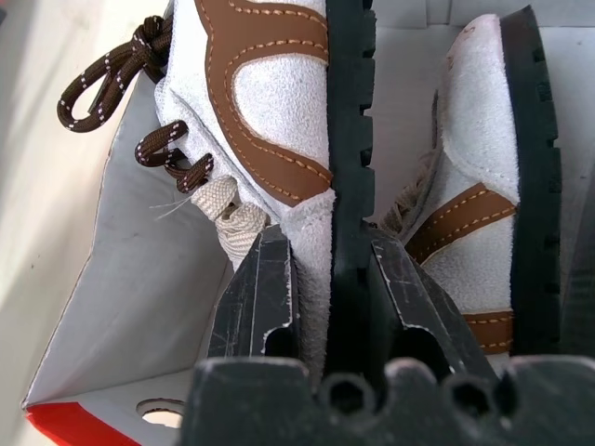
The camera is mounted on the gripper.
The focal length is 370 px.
1. Give me the range from the camera to the shoes @ (279, 111). In millimeters, please.
About 89 mm
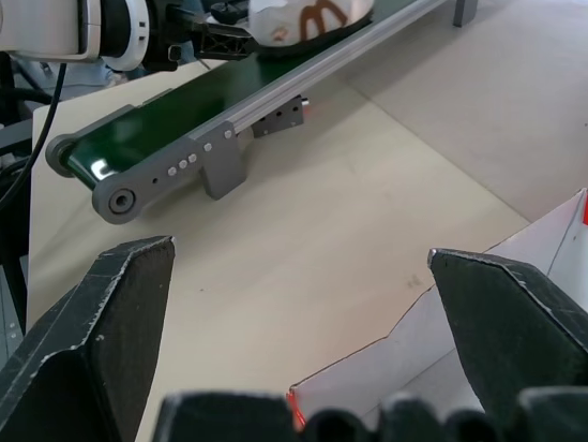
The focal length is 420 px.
2. Give me the range from the camera to the shoe @ (312, 8). In millimeters, please.
About 414 mm
